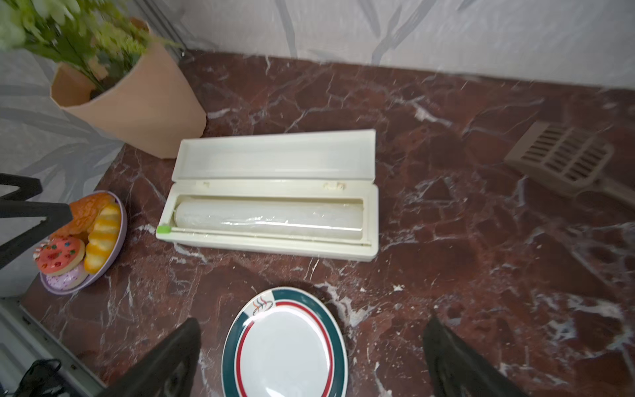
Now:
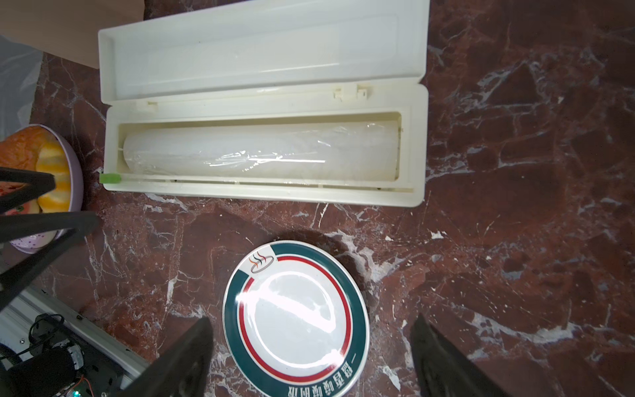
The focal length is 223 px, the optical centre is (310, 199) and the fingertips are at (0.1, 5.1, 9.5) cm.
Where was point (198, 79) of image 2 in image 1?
[239, 171]
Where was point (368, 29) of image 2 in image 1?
[343, 153]
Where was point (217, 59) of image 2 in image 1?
[253, 161]
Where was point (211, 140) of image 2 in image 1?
[242, 208]
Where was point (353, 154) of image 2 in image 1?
[334, 222]
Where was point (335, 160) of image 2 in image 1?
[322, 225]
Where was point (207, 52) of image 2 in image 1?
[247, 157]
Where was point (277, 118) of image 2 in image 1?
[287, 197]
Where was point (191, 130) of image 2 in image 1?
[229, 201]
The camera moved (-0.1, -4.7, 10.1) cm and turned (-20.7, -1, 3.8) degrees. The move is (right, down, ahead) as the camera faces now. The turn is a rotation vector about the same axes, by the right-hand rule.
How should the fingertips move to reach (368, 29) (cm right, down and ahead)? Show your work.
In image 1: (343, 153)
Lens distortion: small, but non-square pixels can throw off triangulation
Depth: about 18.5 cm
Right of the camera: about 4.8 cm
Down from the camera: about -13.1 cm
Offset = (right, down, depth) - fingertips = (4.8, -13.1, 18.5) - (0.1, 5.1, 9.5) = (4.7, -18.2, 9.0) cm
Is that point where the fingertips would close? no
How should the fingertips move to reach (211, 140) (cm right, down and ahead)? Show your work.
In image 1: (242, 208)
Lens distortion: small
Corrected for the turn = (242, 208) rotated by (20.7, 1, -3.8) degrees = (241, 130)
Disparity in x = 241 - 211 = 30 px
Pixels from centre = 241 - 310 = -69 px
Depth = (focal length * move right - pixels from centre * move ahead) / disparity = (223 * (-0.1) - (-69) * 10.1) / 30 = (-22.3 - (-696.9)) / 30 = 674.6 / 30 = 22.5 cm
Right of the camera: about -9.9 cm
Down from the camera: about -5.6 cm
Offset = (right, down, depth) - fingertips = (-9.9, -5.6, 22.5) - (0.1, 5.1, 9.5) = (-10.0, -10.7, 13.0) cm
Is that point where the fingertips would close? no
